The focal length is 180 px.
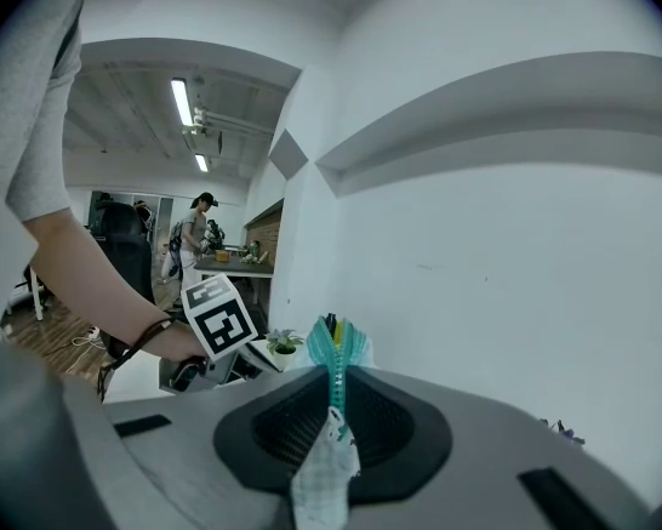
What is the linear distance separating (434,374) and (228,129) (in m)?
3.861

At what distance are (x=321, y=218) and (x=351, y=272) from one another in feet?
1.106

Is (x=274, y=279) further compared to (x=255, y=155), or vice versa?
(x=255, y=155)

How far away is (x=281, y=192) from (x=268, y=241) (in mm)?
1061

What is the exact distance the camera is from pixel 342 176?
936 millimetres

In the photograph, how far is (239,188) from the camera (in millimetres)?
5193

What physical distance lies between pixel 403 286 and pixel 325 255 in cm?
51.0

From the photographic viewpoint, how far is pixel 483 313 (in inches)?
13.55

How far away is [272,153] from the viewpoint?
1.062 metres

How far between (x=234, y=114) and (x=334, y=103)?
309.5 centimetres

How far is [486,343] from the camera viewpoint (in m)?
0.322

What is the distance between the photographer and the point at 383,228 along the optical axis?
0.657 meters

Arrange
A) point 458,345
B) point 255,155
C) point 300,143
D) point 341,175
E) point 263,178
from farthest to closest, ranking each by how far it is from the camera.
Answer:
point 255,155 → point 263,178 → point 341,175 → point 300,143 → point 458,345

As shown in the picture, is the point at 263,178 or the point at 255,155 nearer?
the point at 263,178

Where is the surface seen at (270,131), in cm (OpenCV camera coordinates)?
(-99.9, -221.3, 263.1)

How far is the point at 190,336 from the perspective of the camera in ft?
0.594

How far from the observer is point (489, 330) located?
32.4cm

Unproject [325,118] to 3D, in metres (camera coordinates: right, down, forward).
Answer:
(-0.034, -0.777, 0.836)

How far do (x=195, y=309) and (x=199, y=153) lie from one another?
5.052 meters

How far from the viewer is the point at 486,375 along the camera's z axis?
0.303m

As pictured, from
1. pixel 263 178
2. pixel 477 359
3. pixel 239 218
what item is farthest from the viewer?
pixel 239 218

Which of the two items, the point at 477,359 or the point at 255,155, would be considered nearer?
the point at 477,359

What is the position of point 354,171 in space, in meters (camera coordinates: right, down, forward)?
(0.112, -0.456, 0.843)
